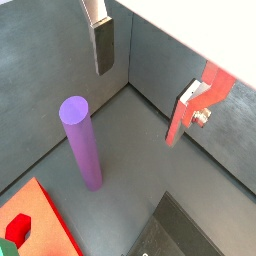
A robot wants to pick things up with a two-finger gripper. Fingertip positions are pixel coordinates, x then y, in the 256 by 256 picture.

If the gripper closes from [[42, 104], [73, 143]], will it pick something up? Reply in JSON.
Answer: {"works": false, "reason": "finger_hits_object"}

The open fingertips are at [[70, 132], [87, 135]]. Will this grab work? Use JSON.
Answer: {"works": false, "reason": "too_narrow"}

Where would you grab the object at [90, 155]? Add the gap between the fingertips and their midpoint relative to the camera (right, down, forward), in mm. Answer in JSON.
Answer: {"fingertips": [[58, 141], [100, 121]], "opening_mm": 55, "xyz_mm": [-58, 2, 200]}

